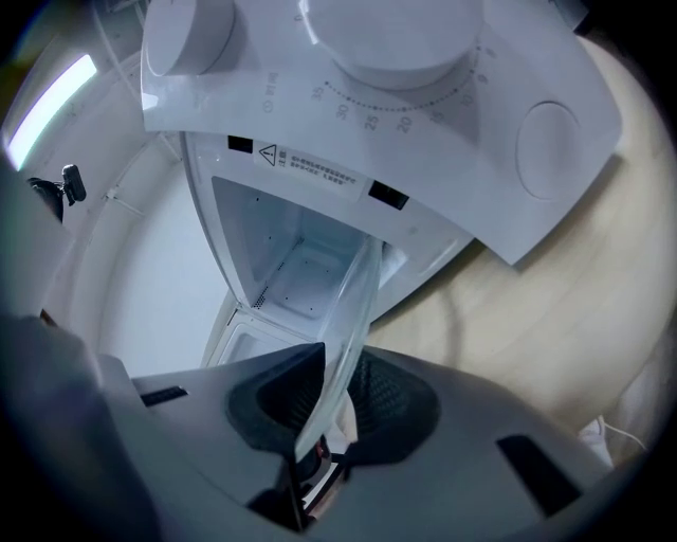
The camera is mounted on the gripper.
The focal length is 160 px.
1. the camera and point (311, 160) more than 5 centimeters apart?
Yes.
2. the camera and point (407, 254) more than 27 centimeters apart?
No.
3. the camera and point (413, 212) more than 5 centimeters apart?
Yes.
